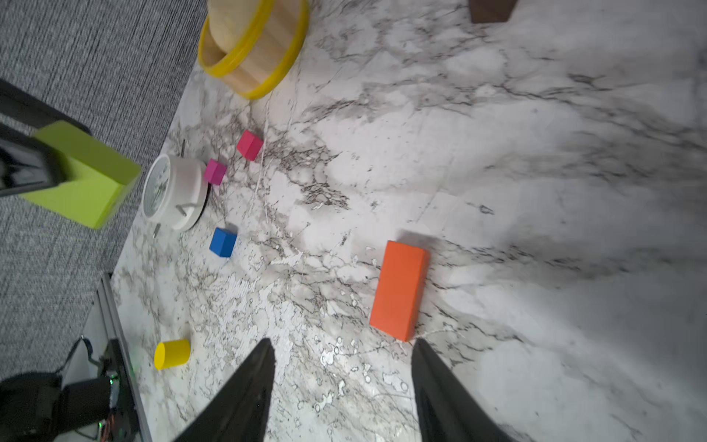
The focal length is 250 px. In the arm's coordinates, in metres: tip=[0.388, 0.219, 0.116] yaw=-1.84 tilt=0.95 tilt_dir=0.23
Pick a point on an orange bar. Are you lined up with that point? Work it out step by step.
Orange bar: pixel (400, 288)
Going straight down, the gripper lands at: (416, 329)
Offset right in the image ≈ -0.007 m
Offset up in the image ≈ 0.026 m
Image right, in the arm's axes = (cos(yaw), sin(yaw)) = (cos(-1.84), sin(-1.84)) = (-0.266, -0.964)
Image up, in the arm's axes = (-sin(yaw), cos(yaw)) = (0.964, -0.266)
Move = offset right · image right + offset up · image up = -0.007 · (-0.266, -0.964) + 0.026 · (0.964, -0.266) = (0.027, 0.000) m
Target = tip + move = (0.388, 0.219) + (0.027, 0.000) = (0.415, 0.219) m
Distance to move = √(0.027² + 0.000²) = 0.027 m
Lined up (within 0.02 m)? 0.027 ≥ 0.02, so no
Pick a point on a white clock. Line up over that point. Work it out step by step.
White clock: pixel (172, 192)
Going straight down, the gripper lands at: (416, 329)
Offset right in the image ≈ -0.326 m
Offset up in the image ≈ 0.158 m
Image right, in the arm's axes = (cos(yaw), sin(yaw)) = (cos(-1.84), sin(-1.84)) = (-0.266, -0.964)
Image up, in the arm's axes = (-sin(yaw), cos(yaw)) = (0.964, -0.266)
Move = offset right · image right + offset up · image up = -0.326 · (-0.266, -0.964) + 0.158 · (0.964, -0.266) = (0.239, 0.272) m
Target = tip + move = (0.388, 0.219) + (0.239, 0.272) = (0.627, 0.491) m
Distance to move = √(0.239² + 0.272²) = 0.362 m
Lined up already (within 0.02 m)? 0.362 ≥ 0.02, so no
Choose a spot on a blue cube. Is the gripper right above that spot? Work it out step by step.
Blue cube: pixel (223, 241)
Going straight down, the gripper lands at: (416, 329)
Offset right in the image ≈ -0.236 m
Offset up in the image ≈ 0.085 m
Image right, in the arm's axes = (cos(yaw), sin(yaw)) = (cos(-1.84), sin(-1.84)) = (-0.266, -0.964)
Image up, in the arm's axes = (-sin(yaw), cos(yaw)) = (0.964, -0.266)
Move = offset right · image right + offset up · image up = -0.236 · (-0.266, -0.964) + 0.085 · (0.964, -0.266) = (0.145, 0.205) m
Target = tip + move = (0.388, 0.219) + (0.145, 0.205) = (0.533, 0.424) m
Distance to move = √(0.145² + 0.205²) = 0.251 m
Lined up (within 0.02 m)? 0.251 ≥ 0.02, so no
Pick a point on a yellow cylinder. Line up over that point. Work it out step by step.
Yellow cylinder: pixel (172, 354)
Going straight down, the gripper lands at: (416, 329)
Offset right in the image ≈ -0.314 m
Offset up in the image ≈ -0.041 m
Image right, in the arm's axes = (cos(yaw), sin(yaw)) = (cos(-1.84), sin(-1.84)) = (-0.266, -0.964)
Image up, in the arm's axes = (-sin(yaw), cos(yaw)) = (0.964, -0.266)
Move = offset right · image right + offset up · image up = -0.314 · (-0.266, -0.964) + (-0.041) · (0.964, -0.266) = (0.044, 0.314) m
Target = tip + move = (0.388, 0.219) + (0.044, 0.314) = (0.432, 0.533) m
Distance to move = √(0.044² + 0.314²) = 0.317 m
Lined up already (within 0.02 m)? 0.317 ≥ 0.02, so no
